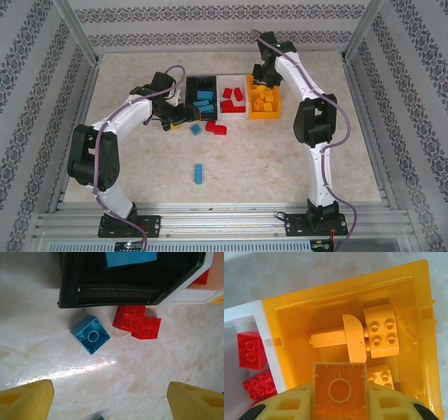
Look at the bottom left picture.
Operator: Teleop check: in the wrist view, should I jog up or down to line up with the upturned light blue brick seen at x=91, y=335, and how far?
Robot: up: 0.5 cm
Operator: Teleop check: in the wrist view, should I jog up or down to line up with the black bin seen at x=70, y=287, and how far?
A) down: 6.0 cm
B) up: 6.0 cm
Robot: B
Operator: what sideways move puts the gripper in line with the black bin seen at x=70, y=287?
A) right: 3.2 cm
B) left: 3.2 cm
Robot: B
